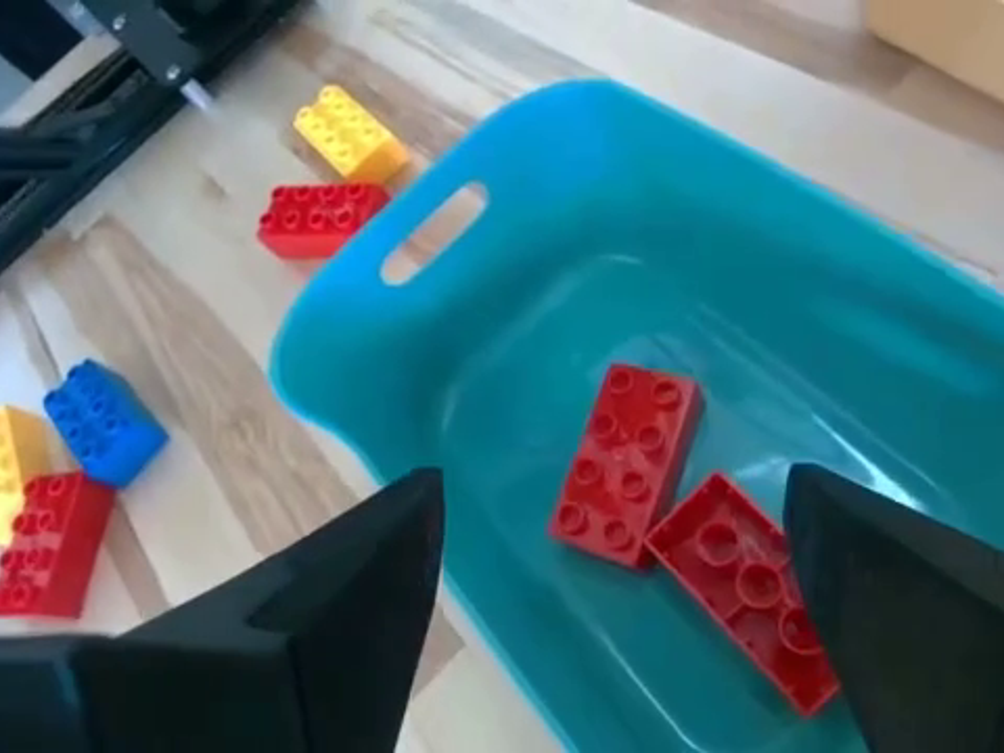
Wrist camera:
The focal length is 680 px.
Say how far the blue block at [109, 427] is from the teal bin at [657, 254].

25.9 cm

Before I do anything, I need to know how wide the red block at [620, 484] is.

3.3 cm

What is the length of the red block at [620, 484] at its widest or tallest, whichever is longer?

6.2 cm

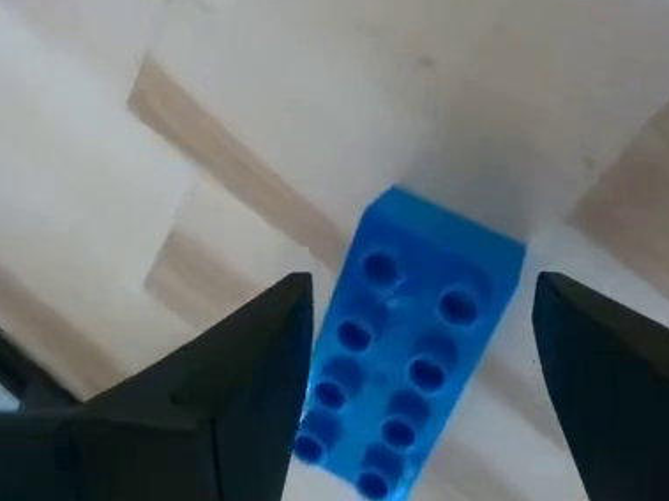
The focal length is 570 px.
Before I do anything, I need to know how wide the blue block is.

3.1 cm

